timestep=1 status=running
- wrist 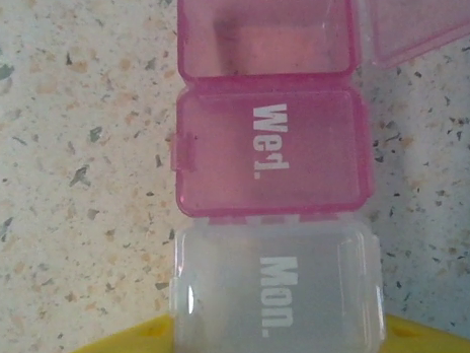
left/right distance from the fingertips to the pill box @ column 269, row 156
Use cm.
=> left by 0.3
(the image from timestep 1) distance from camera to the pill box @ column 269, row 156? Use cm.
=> 8.2
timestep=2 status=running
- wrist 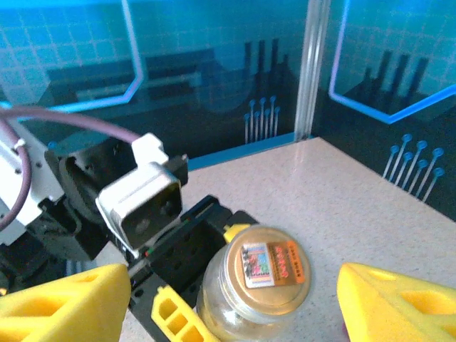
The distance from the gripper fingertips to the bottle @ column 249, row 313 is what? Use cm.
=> 2.4
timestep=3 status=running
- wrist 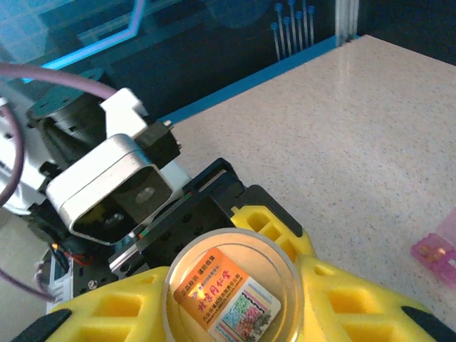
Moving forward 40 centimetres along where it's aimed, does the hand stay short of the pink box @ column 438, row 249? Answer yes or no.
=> No
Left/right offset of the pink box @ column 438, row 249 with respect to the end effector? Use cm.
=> right by 24.6
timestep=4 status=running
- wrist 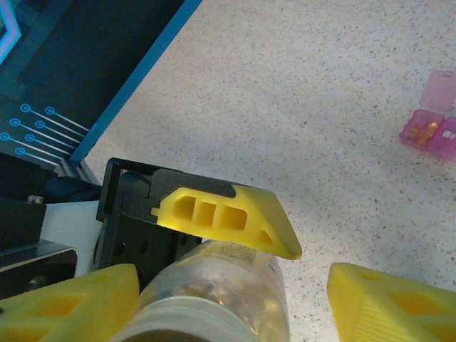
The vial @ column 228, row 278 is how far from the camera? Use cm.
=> 8.6
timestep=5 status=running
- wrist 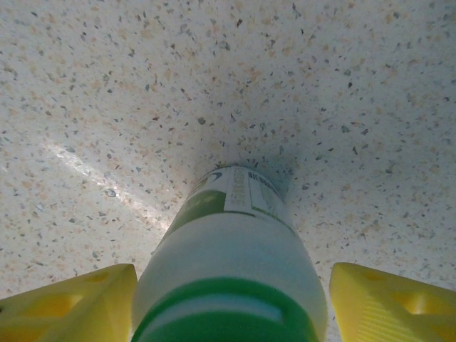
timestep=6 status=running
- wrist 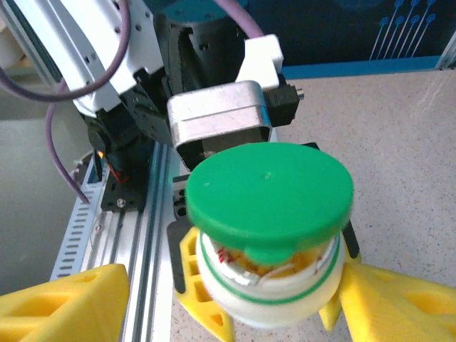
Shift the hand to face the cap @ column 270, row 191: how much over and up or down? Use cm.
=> right by 0.8; up by 4.1
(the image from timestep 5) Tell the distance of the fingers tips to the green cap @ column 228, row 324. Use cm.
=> 4.8
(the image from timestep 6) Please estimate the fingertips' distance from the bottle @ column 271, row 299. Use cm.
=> 2.1
